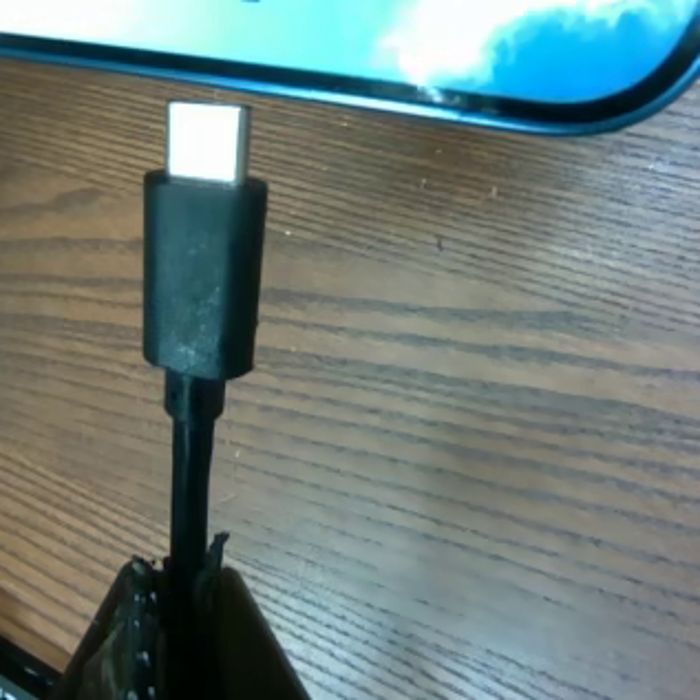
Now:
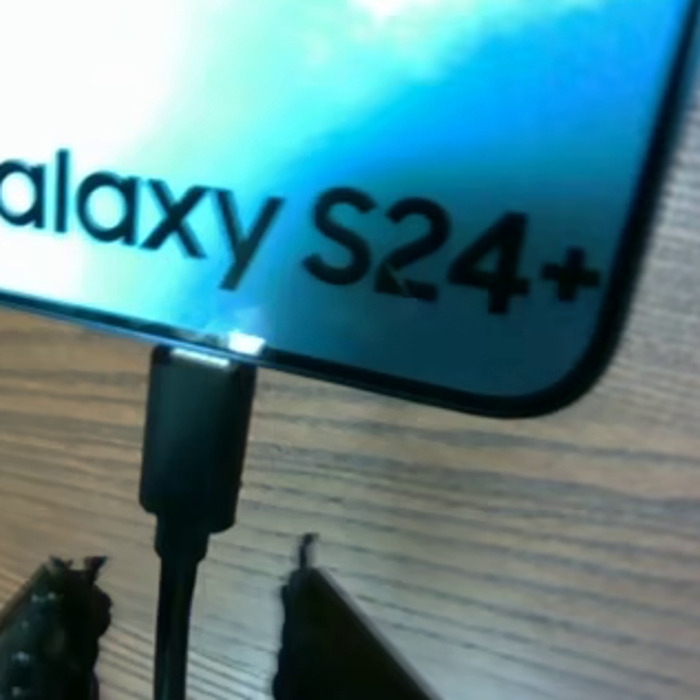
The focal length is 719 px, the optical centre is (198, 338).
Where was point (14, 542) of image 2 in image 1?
[57, 443]
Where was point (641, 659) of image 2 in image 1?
[669, 577]
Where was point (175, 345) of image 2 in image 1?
moved
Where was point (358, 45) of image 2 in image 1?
out of view
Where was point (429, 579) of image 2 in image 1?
[461, 492]
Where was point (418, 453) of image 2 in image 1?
[458, 367]
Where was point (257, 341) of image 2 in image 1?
moved
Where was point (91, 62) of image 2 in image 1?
out of view
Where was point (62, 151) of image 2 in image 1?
out of view
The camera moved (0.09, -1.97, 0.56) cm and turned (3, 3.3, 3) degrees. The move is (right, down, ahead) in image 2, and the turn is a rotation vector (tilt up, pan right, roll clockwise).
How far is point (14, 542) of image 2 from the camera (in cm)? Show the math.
Same point in image 1: (57, 443)
Lens distortion: small
Corrected for the turn = (57, 443) rotated by (-3, -3.3, -3) degrees = (19, 492)
Shift in y = 492 - 542 = -50 px
Pixels from centre = 492 - 338 = 154 px
Depth = (focal length * move down - pixels from centre * move ahead) / shift = (719 * (-1.97) - 154 * 0.56) / (-50) = (-1416.43 - 86.24) / (-50) = -1502.67 / (-50) = 30.1 cm
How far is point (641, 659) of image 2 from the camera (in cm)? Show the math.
Same point in image 1: (669, 577)
Lens distortion: small
Corrected for the turn = (669, 577) rotated by (-3, -3.3, -3) degrees = (632, 586)
Shift in y = 586 - 659 = -73 px
Pixels from centre = 586 - 338 = 248 px
Depth = (focal length * move down - pixels from centre * move ahead) / shift = (719 * (-1.97) - 248 * 0.56) / (-73) = (-1416.43 - 138.88) / (-73) = -1555.31 / (-73) = 21.3 cm
